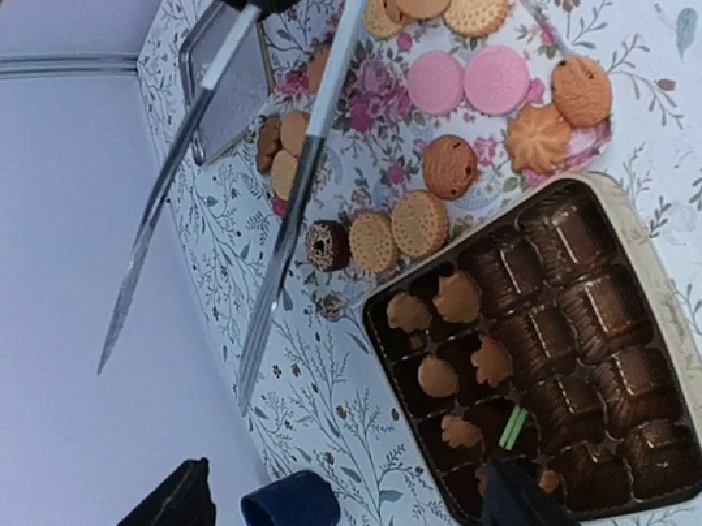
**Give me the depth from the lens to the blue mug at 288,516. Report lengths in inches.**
17 inches

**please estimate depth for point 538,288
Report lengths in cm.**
25 centimetres

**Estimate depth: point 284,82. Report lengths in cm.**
38 centimetres

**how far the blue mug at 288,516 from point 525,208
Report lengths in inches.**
16 inches

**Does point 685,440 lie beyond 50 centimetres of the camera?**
No

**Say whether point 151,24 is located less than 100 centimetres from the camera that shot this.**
Yes

